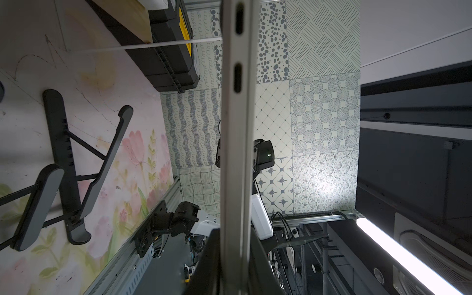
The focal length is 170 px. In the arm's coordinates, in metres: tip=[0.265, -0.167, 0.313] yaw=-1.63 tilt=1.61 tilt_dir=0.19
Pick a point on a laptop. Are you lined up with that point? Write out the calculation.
Laptop: at (265, 154)
Where the gripper would land if lowered vertically: left of the image
Gap right in the image ~ 0.077 m
Gap up in the image ~ 0.377 m
Image right, in the arm's axes = (cos(yaw), sin(yaw)) = (cos(-1.63), sin(-1.63)) = (-0.059, -0.998)
Image up, in the arm's axes = (-sin(yaw), cos(yaw)) = (0.998, -0.059)
Move = gap right * image right + gap up * image up = 0.077 * (-0.059, -0.998) + 0.377 * (0.998, -0.059) = (0.372, -0.099) m
Target = tip + move = (0.265, -0.167) + (0.372, -0.099) = (0.637, -0.266) m
Length of the move = sqrt(0.372**2 + (-0.099)**2) = 0.385 m
Lined up (within 0.02 m)? 0.385 >= 0.02, so no
